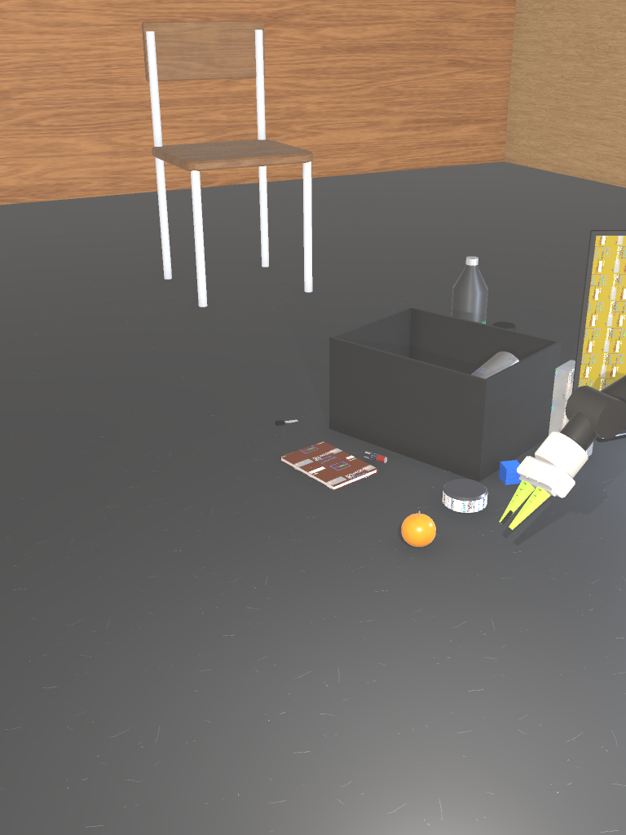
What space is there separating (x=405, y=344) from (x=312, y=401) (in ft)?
0.870

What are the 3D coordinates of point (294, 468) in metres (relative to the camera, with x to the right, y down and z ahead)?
(-0.038, 0.106, 1.905)

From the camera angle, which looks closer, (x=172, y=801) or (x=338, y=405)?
(x=172, y=801)

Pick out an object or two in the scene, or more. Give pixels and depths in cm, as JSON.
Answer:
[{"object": "can", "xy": [465, 496], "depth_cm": 171.8}, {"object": "cube", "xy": [509, 472], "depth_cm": 182.2}]

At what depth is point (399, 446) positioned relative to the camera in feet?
6.424

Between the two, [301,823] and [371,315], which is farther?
[371,315]

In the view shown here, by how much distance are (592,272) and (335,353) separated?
1.879 ft

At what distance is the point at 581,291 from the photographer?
3.096 m

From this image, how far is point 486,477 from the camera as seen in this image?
6.103ft

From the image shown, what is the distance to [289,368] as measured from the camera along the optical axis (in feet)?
8.008

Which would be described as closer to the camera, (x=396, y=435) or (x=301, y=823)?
(x=301, y=823)

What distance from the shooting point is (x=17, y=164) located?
456.9cm

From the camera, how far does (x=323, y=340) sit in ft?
8.702

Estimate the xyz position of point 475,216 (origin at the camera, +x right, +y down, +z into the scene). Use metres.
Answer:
(0.757, -0.936, 4.251)

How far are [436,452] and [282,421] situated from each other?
402 millimetres

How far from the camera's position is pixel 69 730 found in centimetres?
121.2

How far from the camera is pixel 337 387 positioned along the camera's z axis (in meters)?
2.030

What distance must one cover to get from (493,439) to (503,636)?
0.542 m
